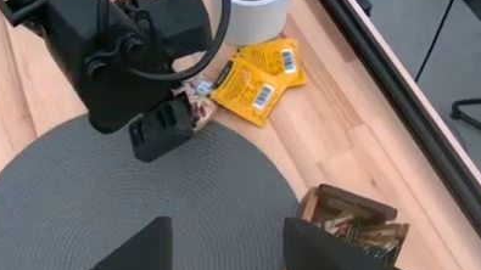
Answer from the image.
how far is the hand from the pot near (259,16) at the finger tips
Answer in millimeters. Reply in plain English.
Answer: The separation between the fingertips and the pot near (259,16) measures 380 mm.
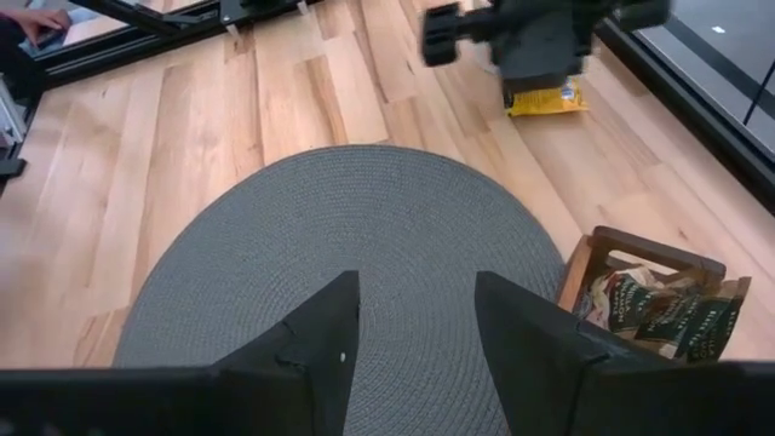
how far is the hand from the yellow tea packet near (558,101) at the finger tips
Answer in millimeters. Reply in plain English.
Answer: The separation between the fingertips and the yellow tea packet near (558,101) measures 334 mm.
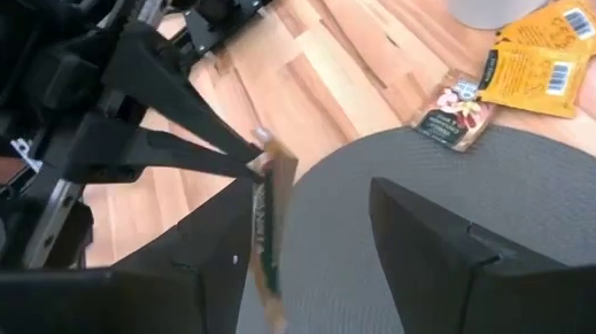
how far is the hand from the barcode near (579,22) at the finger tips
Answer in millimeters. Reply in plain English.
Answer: The separation between the fingertips and the barcode near (579,22) measures 349 mm.
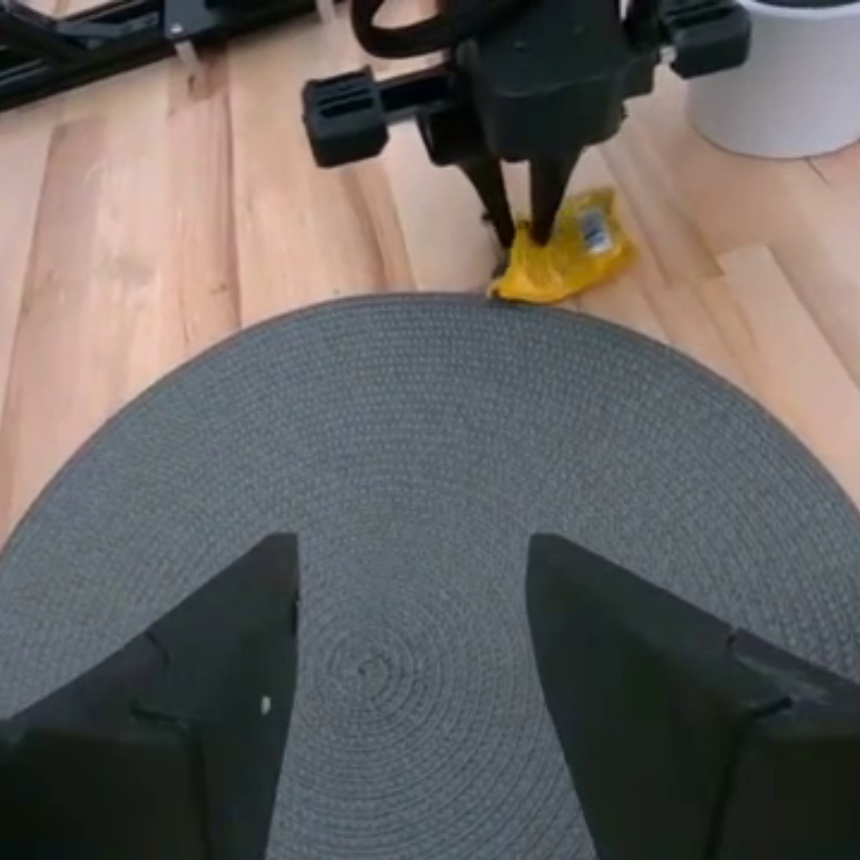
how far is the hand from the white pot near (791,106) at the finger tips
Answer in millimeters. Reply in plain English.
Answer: The separation between the fingertips and the white pot near (791,106) measures 350 mm.
